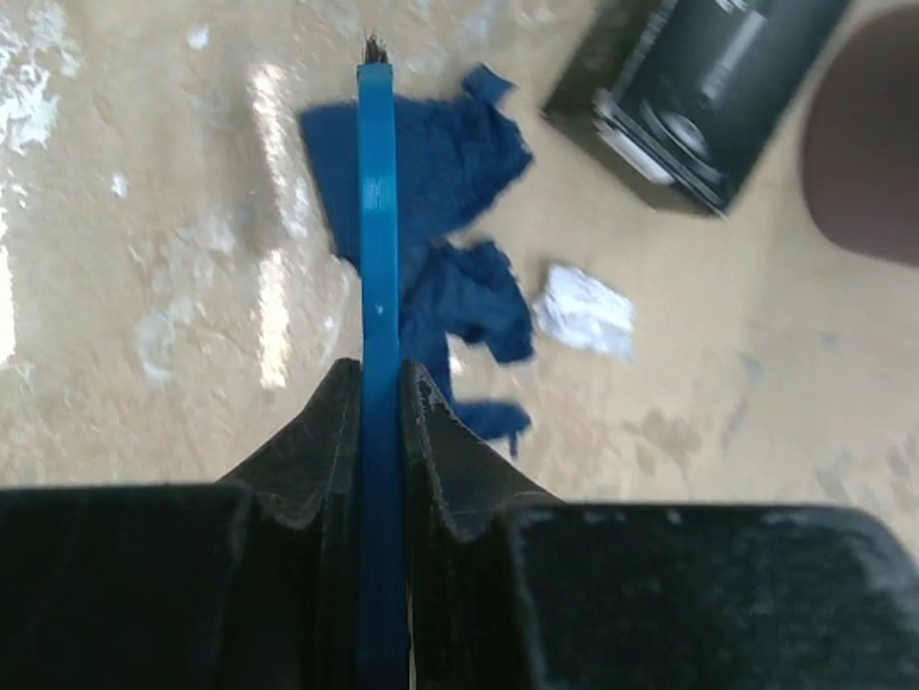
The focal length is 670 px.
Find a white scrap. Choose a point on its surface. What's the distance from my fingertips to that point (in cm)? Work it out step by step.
Where the fingertips would meet: pixel (382, 373), depth: about 14.9 cm
White scrap: pixel (588, 316), depth: about 36.2 cm
Forward = object depth - fingertip depth = 36.2 - 14.9 = 21.3 cm
Right of the fingertips: about 10.9 cm
Down from the fingertips: about -0.5 cm
Total distance = sqrt(forward^2 + right^2 + down^2) = sqrt(21.3^2 + 10.9^2 + (-0.5)^2) = 23.9 cm
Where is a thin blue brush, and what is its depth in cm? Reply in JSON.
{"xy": [384, 629], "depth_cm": 10.9}
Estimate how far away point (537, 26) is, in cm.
33.1
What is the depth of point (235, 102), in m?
0.29
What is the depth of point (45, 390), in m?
0.29
